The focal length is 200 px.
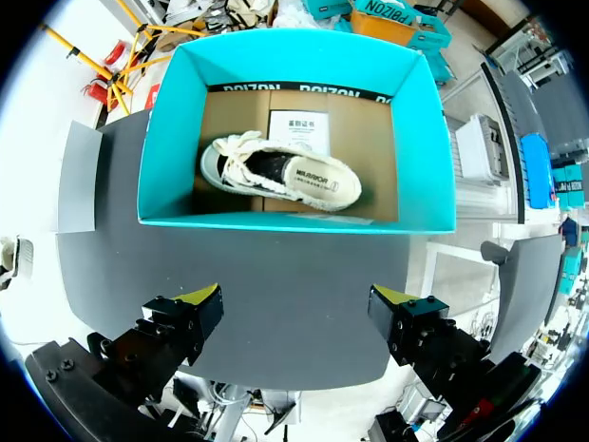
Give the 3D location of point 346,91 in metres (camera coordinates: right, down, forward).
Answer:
(0.099, -0.250, 0.322)

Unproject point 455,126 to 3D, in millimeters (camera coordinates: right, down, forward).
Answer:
(538, -314, 454)

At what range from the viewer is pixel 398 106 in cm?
30.6

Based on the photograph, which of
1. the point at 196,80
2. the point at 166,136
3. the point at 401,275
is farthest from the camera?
the point at 401,275

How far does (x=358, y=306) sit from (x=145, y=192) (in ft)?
1.32

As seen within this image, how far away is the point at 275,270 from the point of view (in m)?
0.35

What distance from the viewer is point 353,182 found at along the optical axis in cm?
28.9

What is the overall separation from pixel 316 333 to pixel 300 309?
0.07 metres

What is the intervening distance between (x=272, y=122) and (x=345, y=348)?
479 millimetres

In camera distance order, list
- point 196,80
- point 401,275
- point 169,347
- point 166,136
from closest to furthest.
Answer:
point 169,347 < point 166,136 < point 196,80 < point 401,275

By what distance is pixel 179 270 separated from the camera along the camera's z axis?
35.1 centimetres

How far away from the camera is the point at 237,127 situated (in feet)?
1.12

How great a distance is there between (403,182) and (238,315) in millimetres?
398

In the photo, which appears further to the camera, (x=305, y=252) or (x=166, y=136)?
(x=305, y=252)

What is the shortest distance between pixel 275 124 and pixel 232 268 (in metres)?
0.28

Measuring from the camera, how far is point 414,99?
0.25 m

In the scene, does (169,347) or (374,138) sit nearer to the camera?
(169,347)

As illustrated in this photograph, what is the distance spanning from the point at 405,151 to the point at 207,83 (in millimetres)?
404

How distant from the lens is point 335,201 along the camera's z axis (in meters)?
0.31

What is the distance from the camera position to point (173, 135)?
25.0 centimetres

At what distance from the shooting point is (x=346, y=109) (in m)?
0.34

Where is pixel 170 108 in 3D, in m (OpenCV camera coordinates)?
(-0.188, -0.168, 0.225)

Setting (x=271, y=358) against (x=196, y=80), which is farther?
(x=271, y=358)
